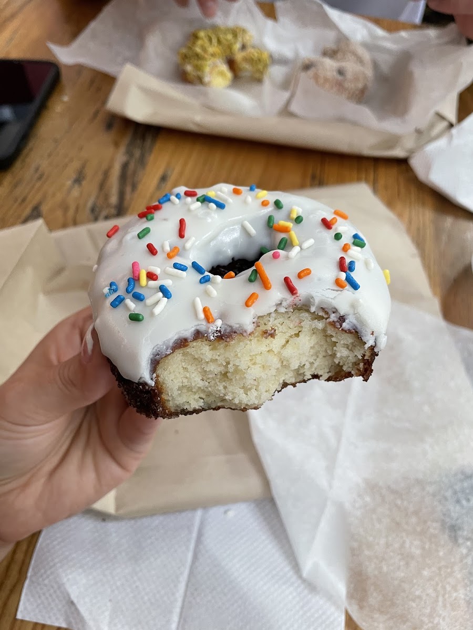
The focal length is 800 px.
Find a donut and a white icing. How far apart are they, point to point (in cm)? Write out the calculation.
Donut: pixel (235, 300), depth ≈ 23.2 cm
White icing: pixel (230, 292), depth ≈ 23.4 cm
Gap in the image plane ≈ 0.3 cm
Depth gap = 23.4 - 23.2 = 0.2 cm
Distance = √(gap in the image plane² + depth gap²) = √(0.3² + 0.2²) = 0.4 cm
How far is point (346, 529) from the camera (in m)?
0.306
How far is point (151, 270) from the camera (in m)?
0.239
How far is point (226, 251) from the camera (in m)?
0.256
